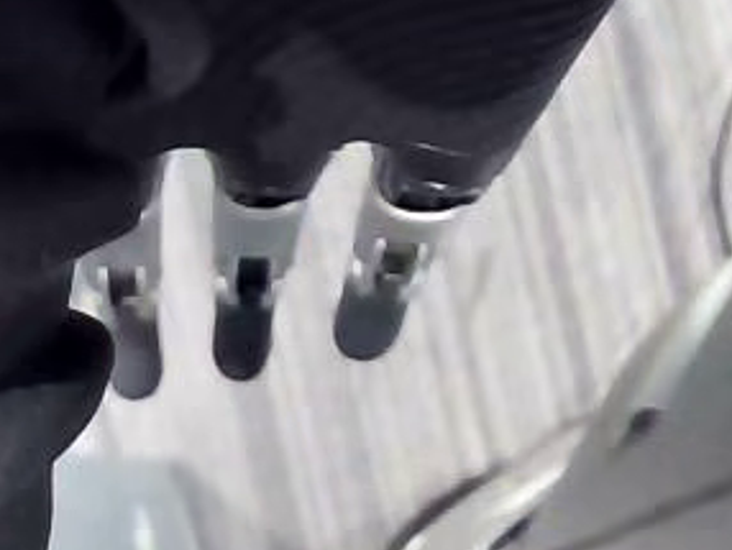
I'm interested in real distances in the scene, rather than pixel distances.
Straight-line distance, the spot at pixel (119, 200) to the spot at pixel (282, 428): 23 inches.
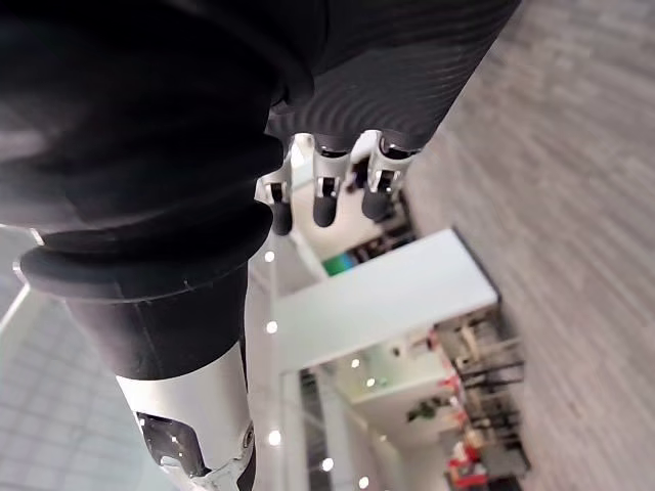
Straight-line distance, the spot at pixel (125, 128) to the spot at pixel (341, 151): 4 inches.
